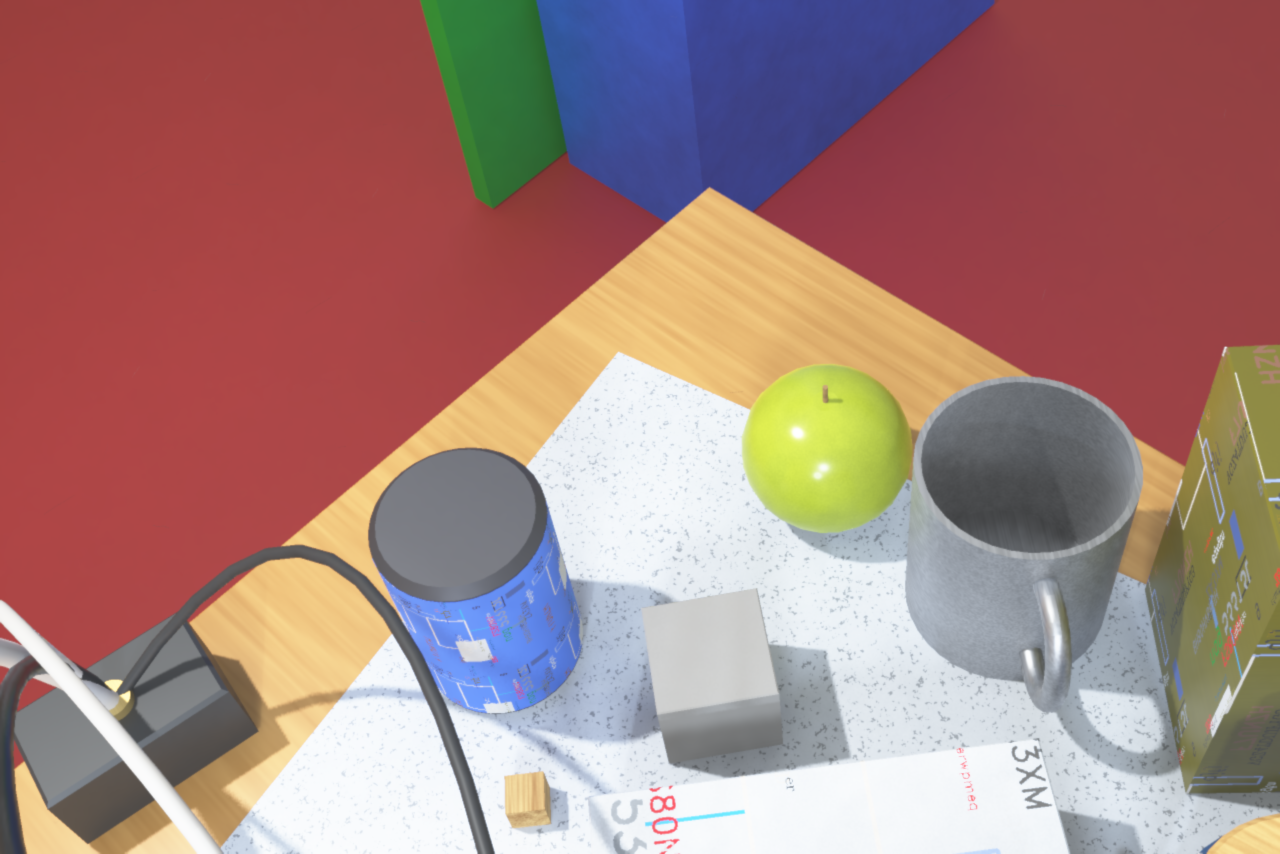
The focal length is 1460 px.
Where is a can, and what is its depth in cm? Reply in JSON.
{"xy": [478, 578], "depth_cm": 56.9}
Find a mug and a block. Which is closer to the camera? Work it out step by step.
Mug: pixel (1019, 498), depth ~ 67.4 cm
Block: pixel (527, 799), depth ~ 61.2 cm
Compare the depths: 61.2 < 67.4
Closer: block
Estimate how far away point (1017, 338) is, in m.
1.635
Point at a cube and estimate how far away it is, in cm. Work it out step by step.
Location: (712, 676)
Edges: (700, 598), (726, 753)
Size in the image = sqrt((726 - 700)**2 + (753 - 598)**2) = 157 px
True size ~ 6.8 cm
Distance = focal length * true size / size in the image = 1460 * 6.8 / 157 = 63.2 cm
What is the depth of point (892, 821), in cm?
54.0
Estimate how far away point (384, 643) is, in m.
0.684
